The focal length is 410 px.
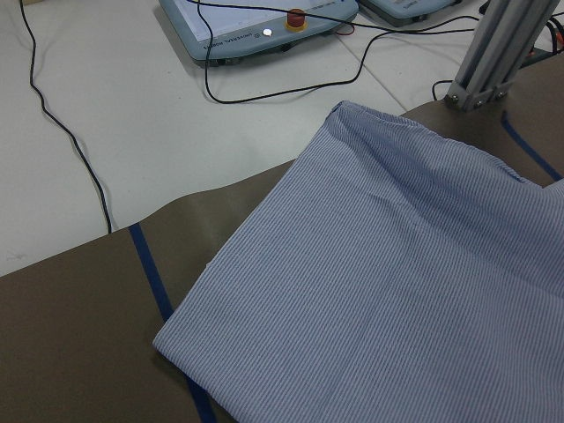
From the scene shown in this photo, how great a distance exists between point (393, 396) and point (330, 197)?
0.179m

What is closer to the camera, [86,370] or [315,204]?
[86,370]

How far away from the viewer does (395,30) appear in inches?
27.65

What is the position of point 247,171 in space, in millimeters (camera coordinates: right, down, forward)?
(-47, -56, 544)

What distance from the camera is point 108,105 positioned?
1.977 feet

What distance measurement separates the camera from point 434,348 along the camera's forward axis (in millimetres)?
321

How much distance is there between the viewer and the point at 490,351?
320mm

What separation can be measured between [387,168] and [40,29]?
649mm

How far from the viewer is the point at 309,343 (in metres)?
0.320

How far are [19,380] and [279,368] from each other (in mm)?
195

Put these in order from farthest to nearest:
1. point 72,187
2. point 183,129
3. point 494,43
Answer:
point 183,129
point 72,187
point 494,43

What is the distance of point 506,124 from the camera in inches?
17.59

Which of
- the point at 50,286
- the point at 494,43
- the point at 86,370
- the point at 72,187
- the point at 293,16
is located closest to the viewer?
the point at 86,370

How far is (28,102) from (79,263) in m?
0.380

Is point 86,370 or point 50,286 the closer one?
point 86,370

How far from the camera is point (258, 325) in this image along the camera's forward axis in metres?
0.322

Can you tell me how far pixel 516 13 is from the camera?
0.354 meters

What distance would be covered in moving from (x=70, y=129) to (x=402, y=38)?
545 millimetres

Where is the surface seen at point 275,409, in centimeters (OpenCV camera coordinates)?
(-0.5, 14.1, 29.5)

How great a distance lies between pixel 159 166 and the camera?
546 millimetres

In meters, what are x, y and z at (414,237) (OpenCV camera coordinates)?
(0.120, 0.021, 0.372)

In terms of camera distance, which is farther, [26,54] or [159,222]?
[26,54]

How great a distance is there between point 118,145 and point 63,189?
3.59 inches
